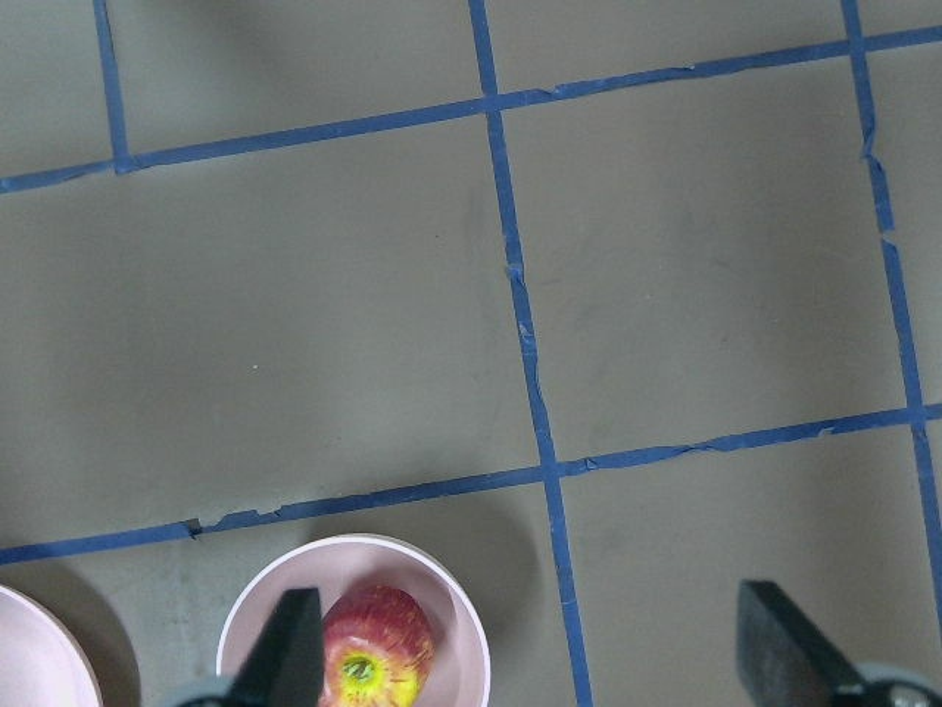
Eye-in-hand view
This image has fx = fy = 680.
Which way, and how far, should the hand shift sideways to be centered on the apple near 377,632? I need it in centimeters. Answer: 6.8 cm left
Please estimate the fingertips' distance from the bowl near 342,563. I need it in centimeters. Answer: roughly 30.4 cm
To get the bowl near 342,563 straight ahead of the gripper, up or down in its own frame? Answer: down
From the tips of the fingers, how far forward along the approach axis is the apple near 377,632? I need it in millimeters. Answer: roughly 220 mm
